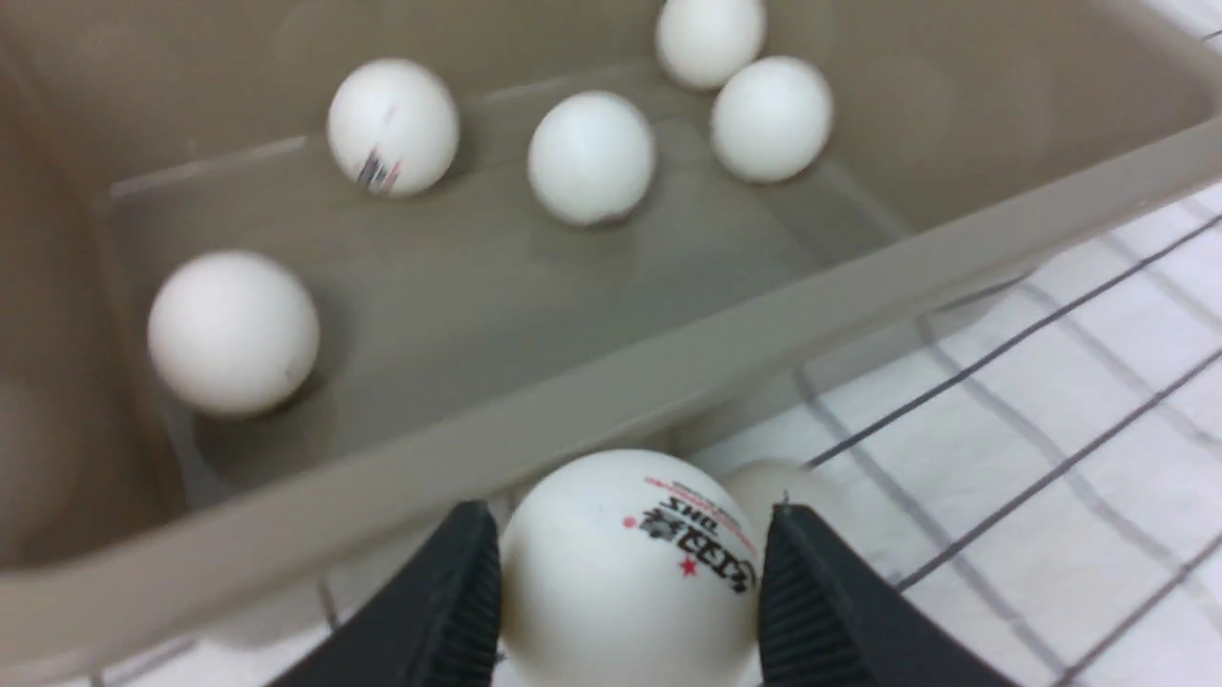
Width across the white ball located at (392, 120), please. No need to be exact. Say it as you would aloud.
Answer:
Four centimetres
